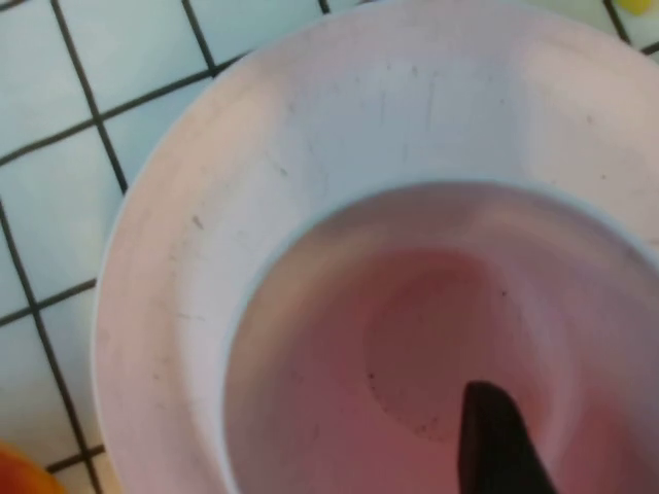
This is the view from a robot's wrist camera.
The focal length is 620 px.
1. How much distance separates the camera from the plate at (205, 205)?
Close to 20.2 cm.
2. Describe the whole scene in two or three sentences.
A pale pinkish cup is seen close up from above, with a wide, round, plate-like dish around it. They are on a white surface marked with dark grid lines, and a dark gripper finger reaches in from the bottom edge. Small bits of something orange and something yellow show at the edges of the photo.
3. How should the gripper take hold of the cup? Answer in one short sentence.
Grip it gently by the rim, with one finger inside and one outside.
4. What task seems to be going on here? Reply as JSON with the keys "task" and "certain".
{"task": "placing a cup on a plate or picking it up from one", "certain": false}
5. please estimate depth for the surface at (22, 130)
22.2 cm or so.
